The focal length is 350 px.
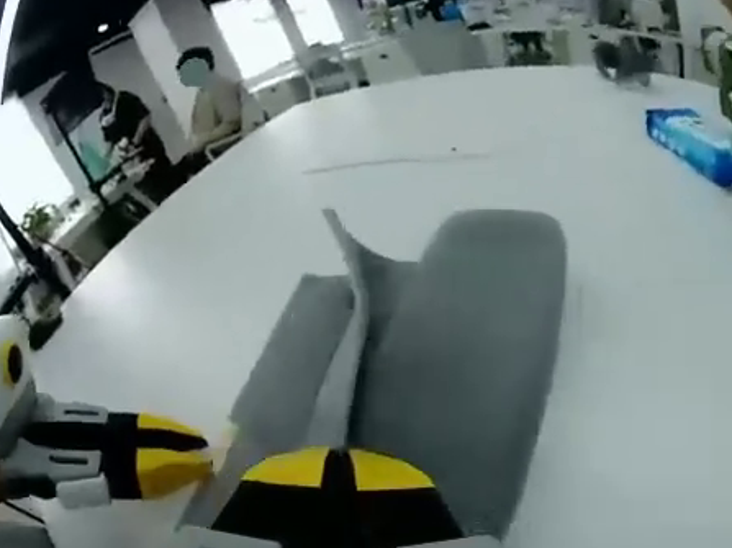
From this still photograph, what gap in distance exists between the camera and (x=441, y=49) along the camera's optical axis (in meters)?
1.186

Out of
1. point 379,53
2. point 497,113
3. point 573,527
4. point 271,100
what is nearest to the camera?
point 573,527

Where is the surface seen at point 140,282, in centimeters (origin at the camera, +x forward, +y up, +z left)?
(42.8, -1.0, 32.9)

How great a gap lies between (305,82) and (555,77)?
7.846 ft

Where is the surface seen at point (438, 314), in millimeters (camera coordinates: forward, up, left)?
(192, -23, -41)

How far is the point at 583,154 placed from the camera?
0.328 metres

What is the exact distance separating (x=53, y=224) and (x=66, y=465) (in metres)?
2.892

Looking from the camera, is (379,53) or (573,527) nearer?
(573,527)

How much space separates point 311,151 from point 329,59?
2273 millimetres

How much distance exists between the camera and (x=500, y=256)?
194 millimetres

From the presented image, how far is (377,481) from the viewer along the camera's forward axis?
82 mm

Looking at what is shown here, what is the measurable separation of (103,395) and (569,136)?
0.623m

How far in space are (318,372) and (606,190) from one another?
1.002ft

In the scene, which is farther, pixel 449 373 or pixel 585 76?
pixel 585 76

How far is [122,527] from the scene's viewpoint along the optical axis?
5.79 inches

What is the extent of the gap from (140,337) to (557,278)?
39.1 centimetres

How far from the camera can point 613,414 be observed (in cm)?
13.4

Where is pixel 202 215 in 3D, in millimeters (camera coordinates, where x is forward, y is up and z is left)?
(543, 104, 280)

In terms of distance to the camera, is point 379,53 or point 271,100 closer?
point 379,53

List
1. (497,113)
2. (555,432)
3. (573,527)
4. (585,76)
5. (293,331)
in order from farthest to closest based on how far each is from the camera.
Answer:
(585,76) > (497,113) > (293,331) > (555,432) > (573,527)

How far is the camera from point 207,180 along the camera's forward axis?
72.7cm

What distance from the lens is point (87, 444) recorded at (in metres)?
0.146

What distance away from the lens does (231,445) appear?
0.622 feet
